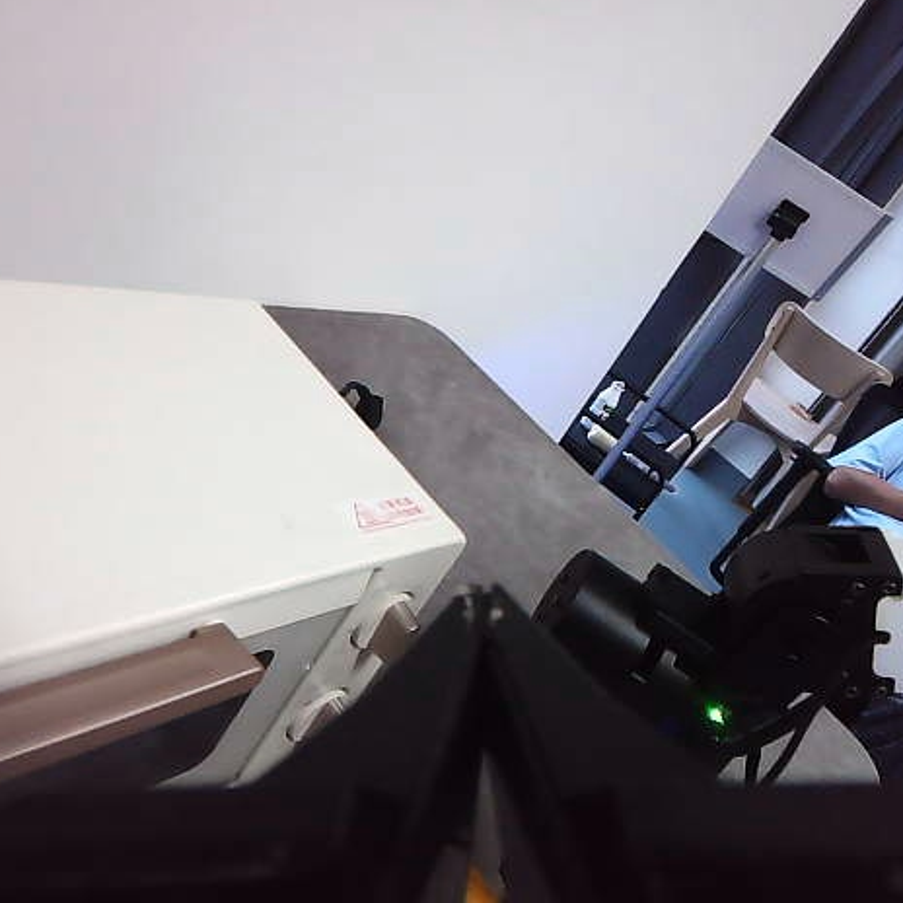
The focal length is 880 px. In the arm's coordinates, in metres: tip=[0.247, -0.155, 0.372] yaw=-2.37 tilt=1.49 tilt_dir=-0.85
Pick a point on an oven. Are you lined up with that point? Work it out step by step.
Oven: at (80, 475)
Going straight down, the gripper lands: below the image
Error right in the image ~ -0.096 m
Error up in the image ~ 0.190 m
Image right, in the arm's axes = (cos(yaw), sin(yaw)) = (cos(-2.37), sin(-2.37)) = (-0.717, -0.697)
Image up, in the arm's axes = (-sin(yaw), cos(yaw)) = (0.697, -0.717)
Move = error right * image right + error up * image up = -0.096 * (-0.717, -0.697) + 0.190 * (0.697, -0.717) = (0.201, -0.069) m
New position = tip + move = (0.247, -0.155) + (0.201, -0.069) = (0.448, -0.224) m
Distance to move = sqrt(0.201**2 + (-0.069)**2) = 0.213 m
Lined up (within 0.02 m)? 0.213 >= 0.02, so no
